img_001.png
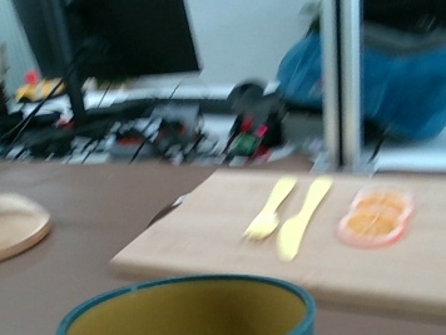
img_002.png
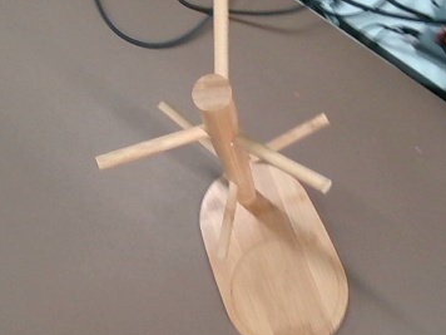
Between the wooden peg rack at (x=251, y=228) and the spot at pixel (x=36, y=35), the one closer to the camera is the wooden peg rack at (x=251, y=228).
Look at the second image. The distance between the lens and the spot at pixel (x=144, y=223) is 58 centimeters.
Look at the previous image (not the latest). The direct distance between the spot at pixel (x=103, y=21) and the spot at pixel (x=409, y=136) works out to 67 centimeters.
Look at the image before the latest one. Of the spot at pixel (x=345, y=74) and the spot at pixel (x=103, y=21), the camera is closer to the spot at pixel (x=345, y=74).
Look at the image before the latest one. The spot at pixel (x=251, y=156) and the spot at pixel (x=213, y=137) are 16 centimeters apart.
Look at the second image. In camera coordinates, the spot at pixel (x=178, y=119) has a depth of 45 centimeters.
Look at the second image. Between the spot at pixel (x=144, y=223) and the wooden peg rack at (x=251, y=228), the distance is 13 centimeters.
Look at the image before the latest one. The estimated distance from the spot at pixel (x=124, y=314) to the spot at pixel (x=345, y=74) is 50 centimeters.
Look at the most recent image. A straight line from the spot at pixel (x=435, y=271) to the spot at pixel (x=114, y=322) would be 37 centimeters long.
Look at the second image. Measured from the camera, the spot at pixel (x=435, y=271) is 52 centimeters away.
